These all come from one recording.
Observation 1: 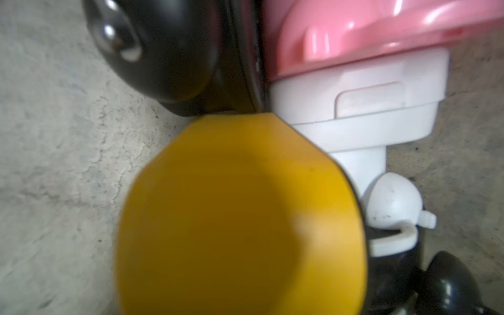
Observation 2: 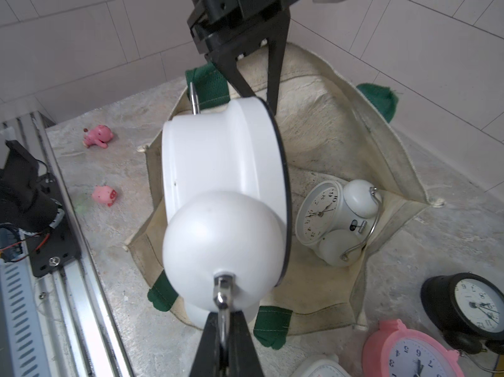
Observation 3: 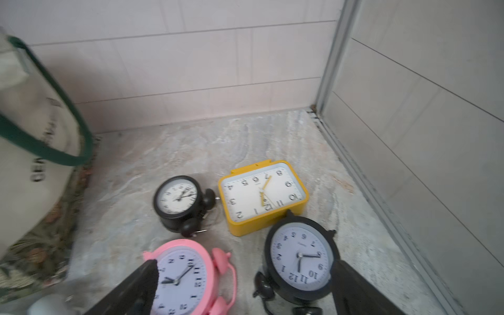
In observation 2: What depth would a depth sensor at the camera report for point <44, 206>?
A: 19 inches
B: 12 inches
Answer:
B
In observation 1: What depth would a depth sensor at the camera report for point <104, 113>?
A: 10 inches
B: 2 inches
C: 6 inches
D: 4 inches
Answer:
D
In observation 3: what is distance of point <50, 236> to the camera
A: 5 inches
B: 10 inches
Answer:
B
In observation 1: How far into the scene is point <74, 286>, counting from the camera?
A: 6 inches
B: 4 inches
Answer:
B
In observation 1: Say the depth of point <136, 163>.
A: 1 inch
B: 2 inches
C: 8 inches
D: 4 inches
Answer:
D
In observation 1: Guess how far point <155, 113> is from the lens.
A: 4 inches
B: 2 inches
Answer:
A
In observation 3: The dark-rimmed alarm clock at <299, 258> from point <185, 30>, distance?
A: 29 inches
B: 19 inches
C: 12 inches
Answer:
B
